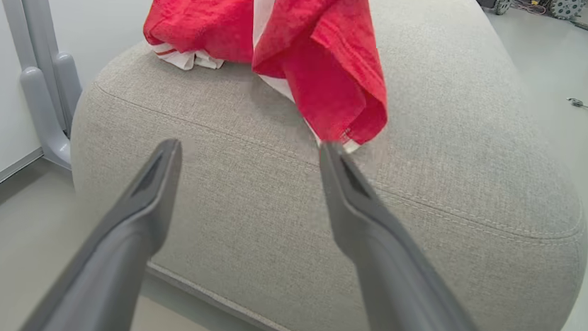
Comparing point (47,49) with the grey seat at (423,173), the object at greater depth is point (47,49).
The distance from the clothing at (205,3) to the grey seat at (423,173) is 25.8 cm.
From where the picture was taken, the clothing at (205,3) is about 33.3 cm away.
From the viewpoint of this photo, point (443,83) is 41.4 cm away.
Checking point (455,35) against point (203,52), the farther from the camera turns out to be point (455,35).
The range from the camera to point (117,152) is 33.2 cm.
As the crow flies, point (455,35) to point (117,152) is 49.7 cm.
